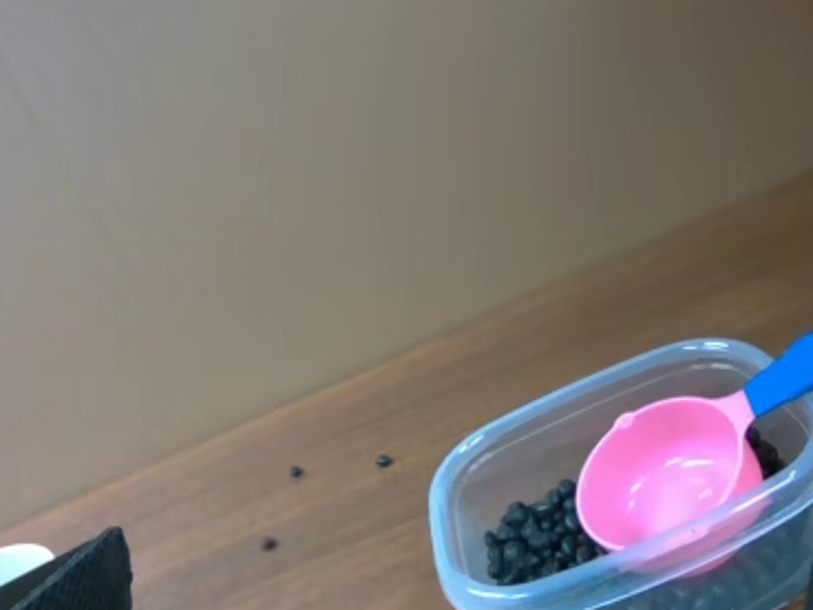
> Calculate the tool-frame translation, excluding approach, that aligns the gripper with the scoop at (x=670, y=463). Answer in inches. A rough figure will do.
Go 3 in to the right and 4 in down.
